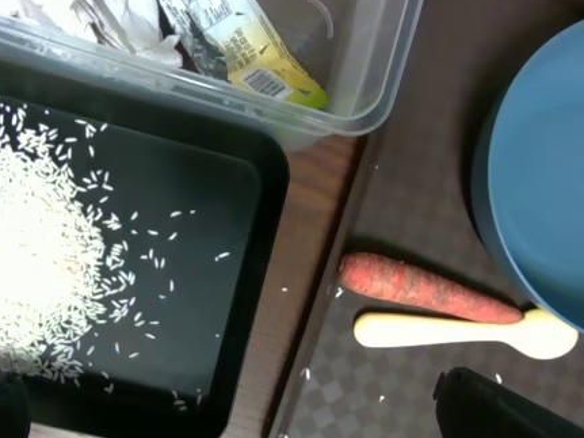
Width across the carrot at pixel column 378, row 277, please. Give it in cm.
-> 2.1 cm.
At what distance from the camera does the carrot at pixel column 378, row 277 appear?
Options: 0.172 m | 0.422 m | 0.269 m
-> 0.269 m
